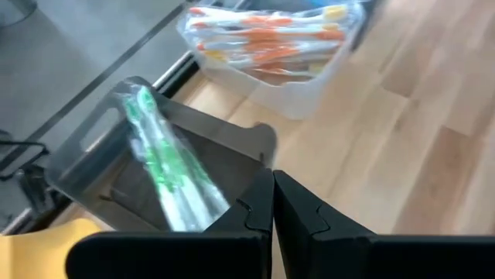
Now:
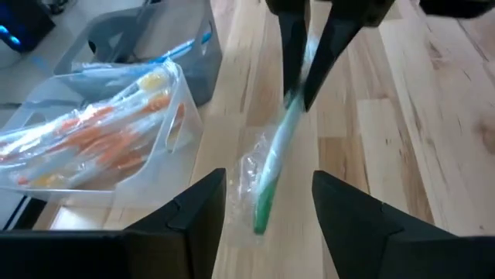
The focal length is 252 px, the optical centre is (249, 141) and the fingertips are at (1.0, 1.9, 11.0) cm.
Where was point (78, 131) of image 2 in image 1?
[261, 28]
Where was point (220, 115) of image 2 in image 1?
[359, 66]
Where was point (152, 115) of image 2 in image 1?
[319, 42]
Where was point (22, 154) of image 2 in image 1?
[214, 28]
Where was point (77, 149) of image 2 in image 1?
[248, 41]
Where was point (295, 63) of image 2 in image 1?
out of view
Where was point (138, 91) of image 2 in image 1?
[318, 16]
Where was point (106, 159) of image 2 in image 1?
[261, 59]
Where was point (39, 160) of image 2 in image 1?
[220, 38]
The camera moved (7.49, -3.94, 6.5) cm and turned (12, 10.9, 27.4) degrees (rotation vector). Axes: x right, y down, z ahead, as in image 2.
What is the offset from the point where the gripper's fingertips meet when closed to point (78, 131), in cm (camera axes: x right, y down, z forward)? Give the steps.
Same point in image 1: (261, 28)
Lens distortion: small
Without the rotation = (261, 28) rotated by (-12, -10.9, -27.4) degrees = (176, 101)
Disparity in x = 176 - 78 = 98 px
Pixels from centre = 176 - 249 = -73 px
Depth = (focal length * move right - pixels from centre * move ahead) / disparity = (252 * 7.49 - (-73) * 6.5) / 98 = (1887.48 - (-474.5)) / 98 = 2361.98 / 98 = 24.1 cm
Right of the camera ~ -16.6 cm
Down from the camera ~ -1.0 cm
From the fingertips = (right, down, depth) - fingertips = (-16.6, -1.0, 24.1) - (1.0, 1.9, 11.0) = (-17.6, -2.9, 13.1) cm
Is that point where the fingertips would close? no
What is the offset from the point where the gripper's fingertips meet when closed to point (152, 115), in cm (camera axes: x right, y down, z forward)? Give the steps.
Same point in image 1: (319, 42)
Lens distortion: small
Without the rotation = (319, 42) rotated by (-12, -10.9, -27.4) degrees = (231, 90)
Disparity in x = 231 - 152 = 79 px
Pixels from centre = 231 - 249 = -18 px
Depth = (focal length * move right - pixels from centre * move ahead) / disparity = (252 * 7.49 - (-18) * 6.5) / 79 = (1887.48 - (-117)) / 79 = 2004.48 / 79 = 25.4 cm
Right of the camera = (x - centre x) * depth / focal length = (152 - 249) * 25.4 / 252 = -9.8 cm
Down from the camera = (y - centre y) * depth / focal length = (115 - 141) * 25.4 / 252 = -2.6 cm
From the fingertips = (right, down, depth) - fingertips = (-9.8, -2.6, 25.4) - (1.0, 1.9, 11.0) = (-10.8, -4.5, 14.4) cm
Is that point where the fingertips would close? no
